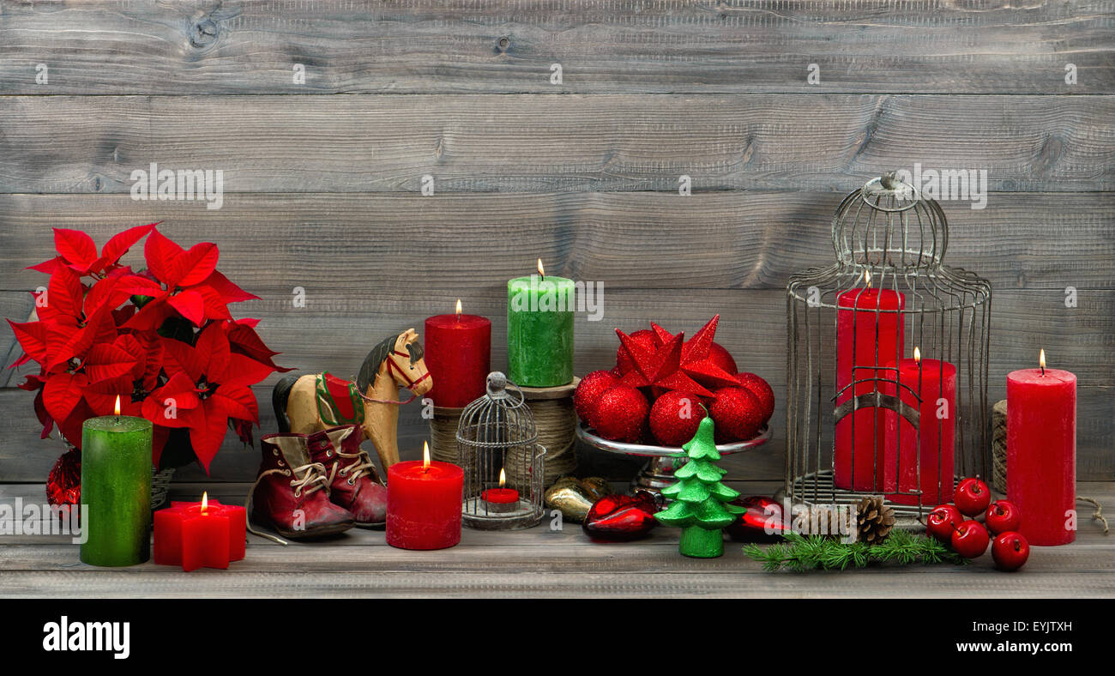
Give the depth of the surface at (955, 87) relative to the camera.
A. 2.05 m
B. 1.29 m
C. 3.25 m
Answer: A
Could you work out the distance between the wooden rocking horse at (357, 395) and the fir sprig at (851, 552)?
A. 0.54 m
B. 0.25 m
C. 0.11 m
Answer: A
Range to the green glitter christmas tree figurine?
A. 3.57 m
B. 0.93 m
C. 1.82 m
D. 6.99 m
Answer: C
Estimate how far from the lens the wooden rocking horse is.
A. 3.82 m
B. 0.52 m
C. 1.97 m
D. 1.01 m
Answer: C
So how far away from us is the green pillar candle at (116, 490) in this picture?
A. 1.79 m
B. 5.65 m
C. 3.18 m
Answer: A
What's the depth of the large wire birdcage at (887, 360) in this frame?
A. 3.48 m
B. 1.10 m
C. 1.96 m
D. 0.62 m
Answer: C
